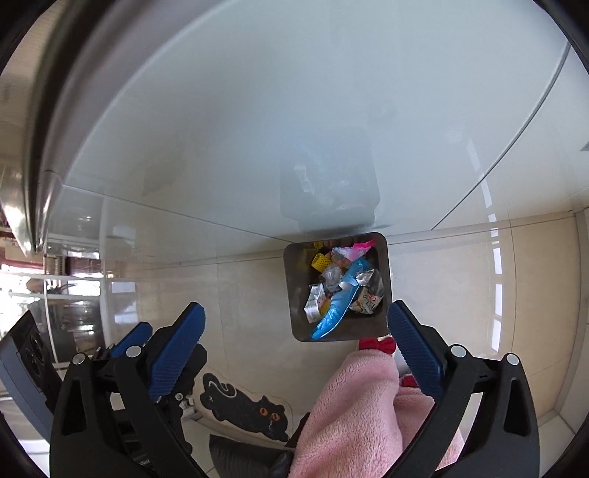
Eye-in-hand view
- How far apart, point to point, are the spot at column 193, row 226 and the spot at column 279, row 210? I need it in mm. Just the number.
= 147
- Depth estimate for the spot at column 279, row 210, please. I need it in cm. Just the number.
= 29.3
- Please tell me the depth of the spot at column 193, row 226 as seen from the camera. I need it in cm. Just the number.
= 33.6
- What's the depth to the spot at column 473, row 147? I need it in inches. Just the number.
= 5.1
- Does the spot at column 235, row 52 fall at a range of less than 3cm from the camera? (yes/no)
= no
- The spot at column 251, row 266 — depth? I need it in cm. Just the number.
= 85.9
